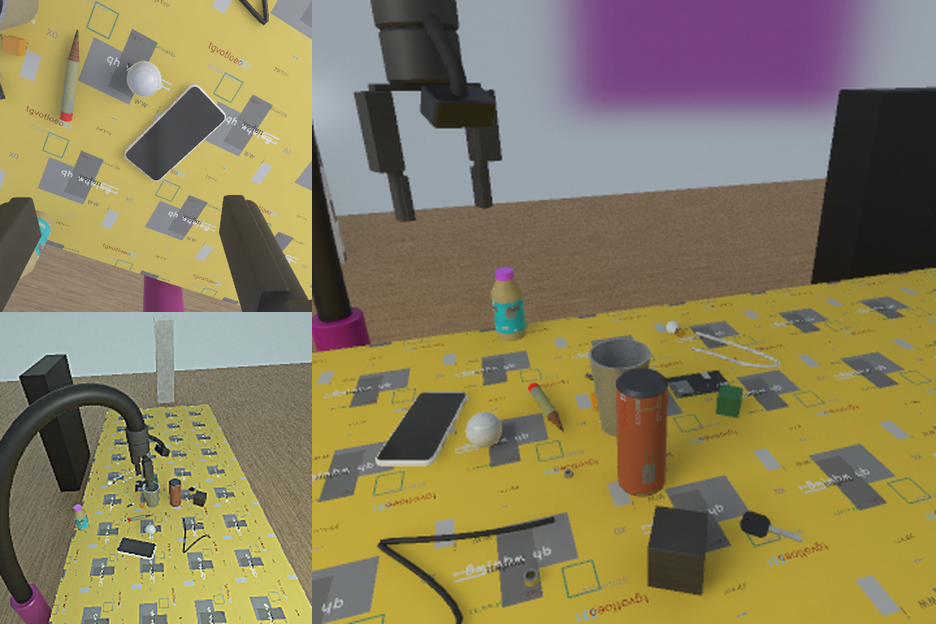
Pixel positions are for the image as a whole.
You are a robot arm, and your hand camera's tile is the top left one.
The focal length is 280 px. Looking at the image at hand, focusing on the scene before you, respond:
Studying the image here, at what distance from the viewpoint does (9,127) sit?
395mm

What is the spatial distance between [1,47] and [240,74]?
0.305 metres

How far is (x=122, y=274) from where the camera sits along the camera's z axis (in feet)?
4.806

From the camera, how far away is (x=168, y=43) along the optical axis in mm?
352

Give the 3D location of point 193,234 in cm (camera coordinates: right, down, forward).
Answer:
(6.5, 13.7, 48.3)

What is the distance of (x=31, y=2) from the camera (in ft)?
0.997

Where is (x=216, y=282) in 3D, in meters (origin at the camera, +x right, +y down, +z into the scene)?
(0.117, 0.244, 0.535)

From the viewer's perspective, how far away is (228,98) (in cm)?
38.2

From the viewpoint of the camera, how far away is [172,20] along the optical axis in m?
0.340

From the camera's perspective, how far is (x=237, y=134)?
1.331 ft

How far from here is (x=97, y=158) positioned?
0.418 meters

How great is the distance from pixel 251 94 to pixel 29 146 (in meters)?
0.324
